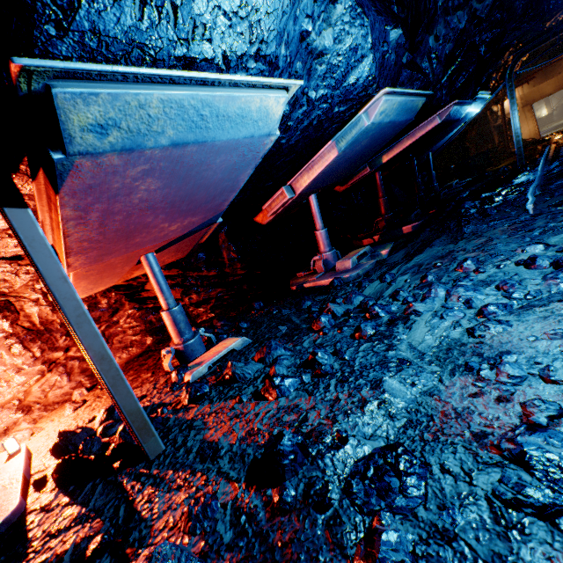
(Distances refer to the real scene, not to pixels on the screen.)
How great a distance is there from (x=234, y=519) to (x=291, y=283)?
15.8ft

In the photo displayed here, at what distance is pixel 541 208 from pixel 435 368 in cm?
431

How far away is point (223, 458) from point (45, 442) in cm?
262

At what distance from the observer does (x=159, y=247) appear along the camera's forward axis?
10.7ft

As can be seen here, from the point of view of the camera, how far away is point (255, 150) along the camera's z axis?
8.04ft

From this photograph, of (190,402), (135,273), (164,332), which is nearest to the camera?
(190,402)

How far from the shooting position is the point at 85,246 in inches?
89.4

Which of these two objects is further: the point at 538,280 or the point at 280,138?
the point at 280,138

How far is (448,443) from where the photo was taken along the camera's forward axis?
132 cm

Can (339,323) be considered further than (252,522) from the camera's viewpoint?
Yes

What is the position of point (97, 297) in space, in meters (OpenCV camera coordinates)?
(-3.17, 0.28, 4.85)

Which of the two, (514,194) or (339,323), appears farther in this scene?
(514,194)

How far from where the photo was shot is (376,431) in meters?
1.55

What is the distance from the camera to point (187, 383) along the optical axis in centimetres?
279

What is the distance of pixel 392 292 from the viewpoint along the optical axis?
131 inches

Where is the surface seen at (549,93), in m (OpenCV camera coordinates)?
(16.46, -11.54, 17.30)

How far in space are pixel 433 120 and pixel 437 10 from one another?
5.74 feet

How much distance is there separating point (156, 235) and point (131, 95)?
5.32ft

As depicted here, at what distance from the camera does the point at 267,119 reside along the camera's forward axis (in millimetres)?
2197

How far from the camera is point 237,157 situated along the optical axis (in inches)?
93.4

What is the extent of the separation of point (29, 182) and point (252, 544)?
7.65 ft

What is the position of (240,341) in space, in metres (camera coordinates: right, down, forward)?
(-0.48, 0.71, 3.33)

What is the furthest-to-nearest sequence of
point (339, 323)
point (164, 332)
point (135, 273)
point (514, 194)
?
point (514, 194), point (164, 332), point (135, 273), point (339, 323)
